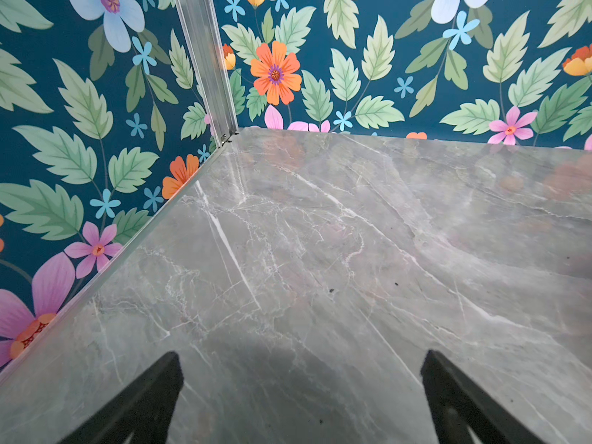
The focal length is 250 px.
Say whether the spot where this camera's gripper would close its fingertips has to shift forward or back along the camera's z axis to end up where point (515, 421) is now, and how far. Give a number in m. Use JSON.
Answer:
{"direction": "back", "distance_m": 0.032}

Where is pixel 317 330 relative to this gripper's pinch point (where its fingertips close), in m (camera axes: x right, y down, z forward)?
(0.012, 0.026, 0.093)

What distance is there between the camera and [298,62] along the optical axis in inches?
14.94

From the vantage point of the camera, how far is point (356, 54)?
0.35 m

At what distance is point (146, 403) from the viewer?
0.07 m

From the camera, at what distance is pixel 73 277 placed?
0.28 m

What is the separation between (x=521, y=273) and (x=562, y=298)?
1.15 inches

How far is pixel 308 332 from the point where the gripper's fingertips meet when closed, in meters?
0.10

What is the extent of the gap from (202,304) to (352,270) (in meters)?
0.13

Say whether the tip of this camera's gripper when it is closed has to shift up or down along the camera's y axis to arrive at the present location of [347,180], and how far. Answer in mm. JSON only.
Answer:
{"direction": "up", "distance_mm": 102}

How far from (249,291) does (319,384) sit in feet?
0.30

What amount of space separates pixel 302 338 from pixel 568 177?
1.241 feet

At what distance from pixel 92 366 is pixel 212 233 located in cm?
13.7

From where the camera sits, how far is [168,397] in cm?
8.2

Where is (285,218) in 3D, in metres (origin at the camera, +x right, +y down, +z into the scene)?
(-0.011, -0.003, 0.282)

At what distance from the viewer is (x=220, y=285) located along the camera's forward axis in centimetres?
22.7

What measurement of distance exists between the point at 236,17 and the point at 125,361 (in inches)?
16.48

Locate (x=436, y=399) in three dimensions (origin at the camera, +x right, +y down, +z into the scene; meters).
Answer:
(0.051, 0.060, 0.088)

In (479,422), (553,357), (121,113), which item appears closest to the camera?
(479,422)

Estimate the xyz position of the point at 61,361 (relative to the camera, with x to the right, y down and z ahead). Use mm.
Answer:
(-174, 97, 192)

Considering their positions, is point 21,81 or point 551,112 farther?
point 551,112

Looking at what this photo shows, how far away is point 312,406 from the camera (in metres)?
0.15

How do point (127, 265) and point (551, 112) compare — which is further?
point (551, 112)

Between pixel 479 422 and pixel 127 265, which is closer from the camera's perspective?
pixel 479 422

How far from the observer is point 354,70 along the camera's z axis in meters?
0.36

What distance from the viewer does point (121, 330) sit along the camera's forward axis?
0.20m

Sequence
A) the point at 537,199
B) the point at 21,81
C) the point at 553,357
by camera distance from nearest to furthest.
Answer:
the point at 553,357 → the point at 21,81 → the point at 537,199
